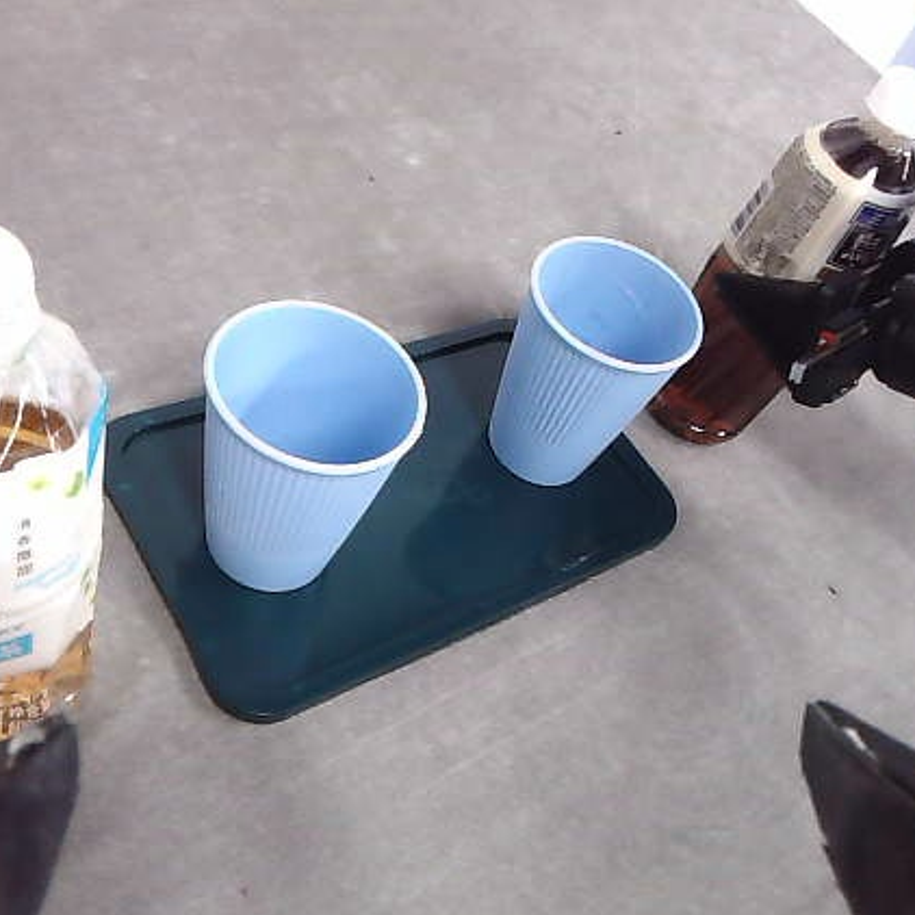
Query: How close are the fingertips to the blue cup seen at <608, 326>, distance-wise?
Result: Around 0.40 meters.
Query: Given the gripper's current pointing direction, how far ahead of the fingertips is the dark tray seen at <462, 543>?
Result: Around 0.34 meters.
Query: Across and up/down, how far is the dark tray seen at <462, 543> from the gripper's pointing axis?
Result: Right by 0.01 meters / down by 0.12 meters.
